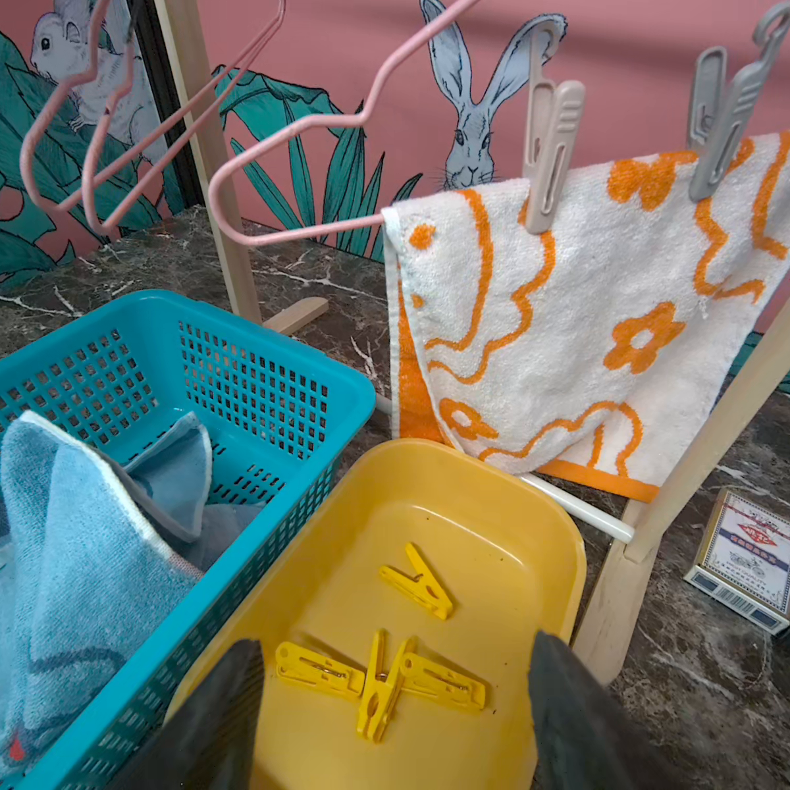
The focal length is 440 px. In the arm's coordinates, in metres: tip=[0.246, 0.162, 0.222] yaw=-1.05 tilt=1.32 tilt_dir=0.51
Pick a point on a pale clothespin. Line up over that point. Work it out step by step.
Pale clothespin: at (718, 113)
Spot straight below the gripper: below the image
Gap right in the image ≈ 0.149 m
Gap up in the image ≈ 0.203 m
Image right, in the arm's axes = (cos(yaw), sin(yaw)) = (cos(-1.05), sin(-1.05)) = (0.498, -0.867)
Image up, in the arm's axes = (-sin(yaw), cos(yaw)) = (0.867, 0.498)
Move = gap right × image right + gap up × image up = 0.149 × (0.498, -0.867) + 0.203 × (0.867, 0.498) = (0.250, -0.028) m
Target = tip + move = (0.246, 0.162) + (0.250, -0.028) = (0.496, 0.134) m
Distance to move = √(0.250² + (-0.028)²) = 0.252 m
Already lined up (within 0.02 m)? 0.252 ≥ 0.02, so no
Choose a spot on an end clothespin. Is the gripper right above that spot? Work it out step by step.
End clothespin: at (555, 103)
Spot straight below the gripper: below the image
Gap right in the image ≈ 0.064 m
Gap up in the image ≈ 0.178 m
Image right, in the arm's axes = (cos(yaw), sin(yaw)) = (cos(-1.05), sin(-1.05)) = (0.498, -0.867)
Image up, in the arm's axes = (-sin(yaw), cos(yaw)) = (0.867, 0.498)
Move = gap right × image right + gap up × image up = 0.064 × (0.498, -0.867) + 0.178 × (0.867, 0.498) = (0.186, 0.033) m
Target = tip + move = (0.246, 0.162) + (0.186, 0.033) = (0.432, 0.195) m
Distance to move = √(0.186² + 0.033²) = 0.189 m
Lined up (within 0.02 m)? 0.189 ≥ 0.02, so no
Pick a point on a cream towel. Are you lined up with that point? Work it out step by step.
Cream towel: at (569, 338)
Spot straight below the gripper: below the image
Gap right in the image ≈ 0.105 m
Gap up in the image ≈ 0.187 m
Image right, in the arm's axes = (cos(yaw), sin(yaw)) = (cos(-1.05), sin(-1.05)) = (0.498, -0.867)
Image up, in the arm's axes = (-sin(yaw), cos(yaw)) = (0.867, 0.498)
Move = gap right × image right + gap up × image up = 0.105 × (0.498, -0.867) + 0.187 × (0.867, 0.498) = (0.214, 0.002) m
Target = tip + move = (0.246, 0.162) + (0.214, 0.002) = (0.460, 0.164) m
Distance to move = √(0.214² + 0.002²) = 0.214 m
Lined up (within 0.02 m)? 0.214 ≥ 0.02, so no
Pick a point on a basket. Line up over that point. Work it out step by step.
Basket: at (156, 357)
Spot straight below the gripper: below the image
Gap right in the image ≈ -0.218 m
Gap up in the image ≈ 0.299 m
Image right, in the arm's axes = (cos(yaw), sin(yaw)) = (cos(-1.05), sin(-1.05)) = (0.498, -0.867)
Image up, in the arm's axes = (-sin(yaw), cos(yaw)) = (0.867, 0.498)
Move = gap right × image right + gap up × image up = -0.218 × (0.498, -0.867) + 0.299 × (0.867, 0.498) = (0.151, 0.338) m
Target = tip + move = (0.246, 0.162) + (0.151, 0.338) = (0.397, 0.500) m
Distance to move = √(0.151² + 0.338²) = 0.370 m
Already lined up (within 0.02 m)? 0.370 ≥ 0.02, so no
